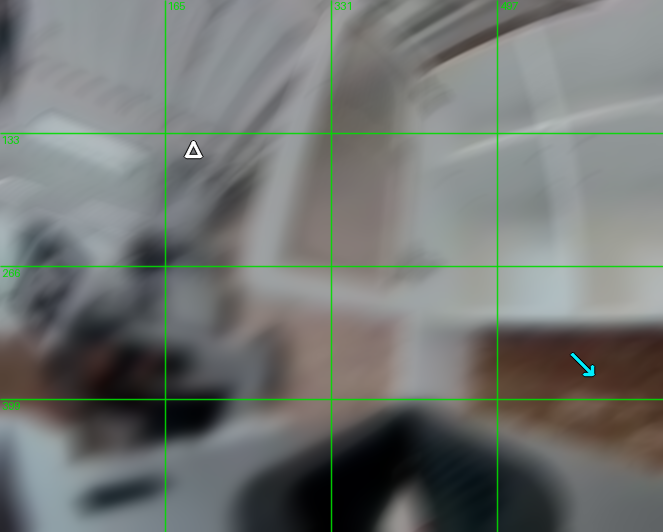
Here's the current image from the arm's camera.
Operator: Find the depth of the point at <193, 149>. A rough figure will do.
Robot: Its depth is about 2.76 metres.
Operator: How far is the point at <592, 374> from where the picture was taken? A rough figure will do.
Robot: 0.38 metres.
